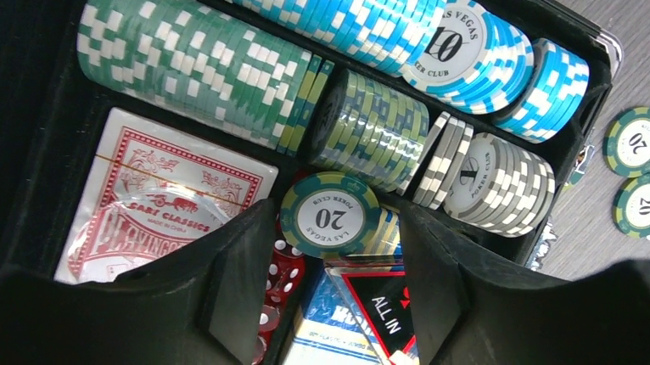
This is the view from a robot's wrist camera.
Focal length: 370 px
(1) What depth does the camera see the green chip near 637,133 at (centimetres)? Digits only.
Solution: 20.1
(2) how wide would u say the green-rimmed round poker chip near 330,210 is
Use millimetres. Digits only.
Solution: 39
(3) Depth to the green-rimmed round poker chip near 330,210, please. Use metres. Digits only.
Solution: 0.143
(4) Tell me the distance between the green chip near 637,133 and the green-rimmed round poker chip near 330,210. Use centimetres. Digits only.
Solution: 18.1
